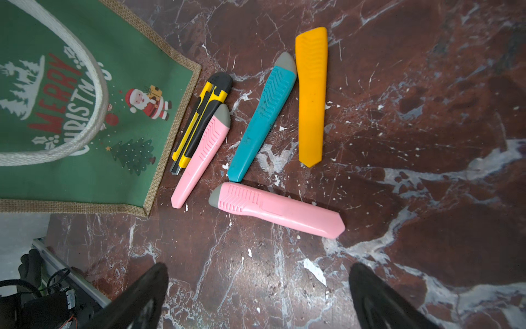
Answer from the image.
With respect to the fingers, the pink knife @ [279, 210] is located on the right.
The arm's lateral step to align the jaws with the pouch @ [85, 113] is 0.215 m left.
To line the gripper up with the yellow-black knife @ [202, 119], it needs to move 0.080 m left.
Centering the claw on the orange knife @ [311, 94] means moving it 0.056 m right and 0.063 m up.
To line the gripper up with the teal knife @ [262, 116], it needs to move 0.005 m right.
